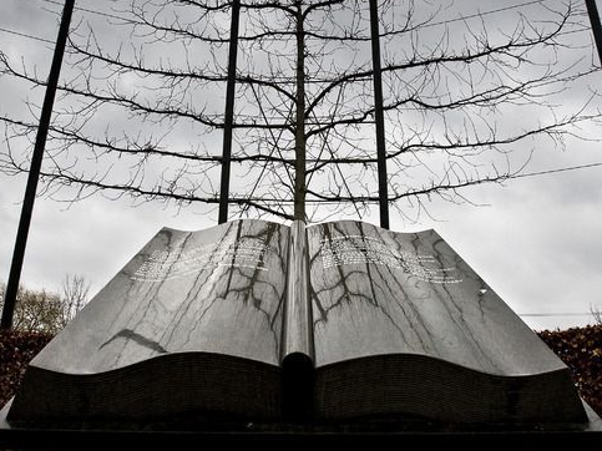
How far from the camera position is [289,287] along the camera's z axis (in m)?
2.81

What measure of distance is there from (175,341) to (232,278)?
0.61m

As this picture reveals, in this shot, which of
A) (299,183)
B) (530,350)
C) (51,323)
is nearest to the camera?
(530,350)

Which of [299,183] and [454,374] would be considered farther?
[299,183]

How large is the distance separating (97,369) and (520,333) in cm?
192

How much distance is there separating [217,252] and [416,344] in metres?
1.31

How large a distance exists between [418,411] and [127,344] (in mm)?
1220

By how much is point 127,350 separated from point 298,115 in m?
8.05

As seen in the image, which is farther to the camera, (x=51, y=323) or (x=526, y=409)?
(x=51, y=323)

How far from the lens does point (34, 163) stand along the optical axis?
7733mm

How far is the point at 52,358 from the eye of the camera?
2.26 meters

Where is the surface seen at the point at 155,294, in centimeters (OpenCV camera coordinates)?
(-74, 35, 275)

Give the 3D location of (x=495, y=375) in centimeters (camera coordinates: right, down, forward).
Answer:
(76, 59, 216)

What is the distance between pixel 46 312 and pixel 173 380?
129ft

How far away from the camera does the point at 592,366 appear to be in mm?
6057

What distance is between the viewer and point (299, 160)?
9.46 metres

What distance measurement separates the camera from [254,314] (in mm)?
2463

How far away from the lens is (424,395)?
2.05m

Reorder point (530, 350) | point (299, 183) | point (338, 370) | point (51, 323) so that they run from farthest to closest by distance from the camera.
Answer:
point (51, 323) → point (299, 183) → point (530, 350) → point (338, 370)

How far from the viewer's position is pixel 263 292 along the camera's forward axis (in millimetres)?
2695

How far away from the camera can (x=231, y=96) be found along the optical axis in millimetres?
7587

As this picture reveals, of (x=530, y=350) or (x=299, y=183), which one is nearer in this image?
(x=530, y=350)

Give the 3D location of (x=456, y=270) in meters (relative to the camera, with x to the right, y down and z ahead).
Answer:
(0.89, 0.26, 3.14)
